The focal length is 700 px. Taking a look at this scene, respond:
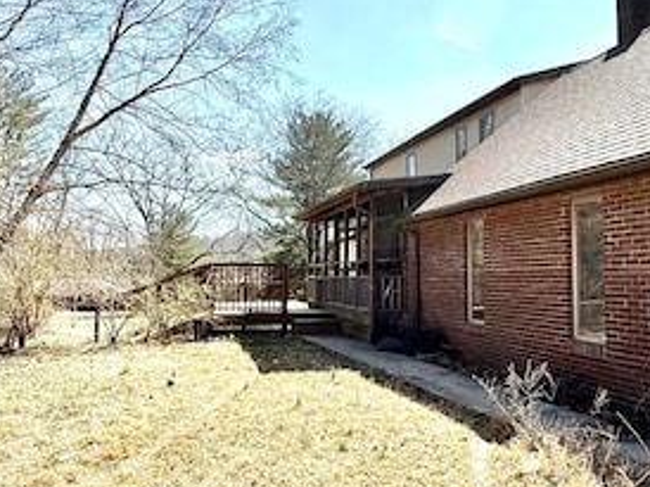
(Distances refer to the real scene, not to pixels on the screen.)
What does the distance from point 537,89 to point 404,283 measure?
28.6ft

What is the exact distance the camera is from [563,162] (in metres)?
8.48

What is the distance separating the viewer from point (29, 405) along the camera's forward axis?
8.59 metres

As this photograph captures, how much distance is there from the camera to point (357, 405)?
7781 millimetres

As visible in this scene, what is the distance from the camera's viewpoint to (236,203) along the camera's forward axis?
24564mm

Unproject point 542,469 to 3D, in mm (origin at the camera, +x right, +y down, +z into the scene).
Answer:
(1638, 1689, 5086)

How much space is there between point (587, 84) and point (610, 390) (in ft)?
21.8

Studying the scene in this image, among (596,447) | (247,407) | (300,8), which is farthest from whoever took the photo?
(300,8)

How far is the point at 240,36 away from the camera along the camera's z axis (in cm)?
1603

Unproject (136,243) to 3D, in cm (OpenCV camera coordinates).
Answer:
(-428, 1, 1634)

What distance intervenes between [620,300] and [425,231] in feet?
20.3

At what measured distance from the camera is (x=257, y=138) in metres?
17.5

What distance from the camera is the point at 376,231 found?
48.6 ft

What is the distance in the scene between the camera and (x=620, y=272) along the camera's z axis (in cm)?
733

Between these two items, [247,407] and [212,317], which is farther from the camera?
[212,317]

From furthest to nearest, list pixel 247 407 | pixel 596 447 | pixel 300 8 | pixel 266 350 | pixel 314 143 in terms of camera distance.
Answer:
1. pixel 314 143
2. pixel 300 8
3. pixel 266 350
4. pixel 247 407
5. pixel 596 447

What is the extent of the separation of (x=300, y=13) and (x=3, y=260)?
8278 mm

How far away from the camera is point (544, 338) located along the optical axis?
8.77m

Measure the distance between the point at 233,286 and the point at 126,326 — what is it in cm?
320

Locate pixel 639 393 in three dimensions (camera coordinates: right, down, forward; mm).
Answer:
(3251, 1541, 6937)

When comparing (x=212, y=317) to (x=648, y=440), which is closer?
(x=648, y=440)

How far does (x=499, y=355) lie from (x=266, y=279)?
10.1 meters
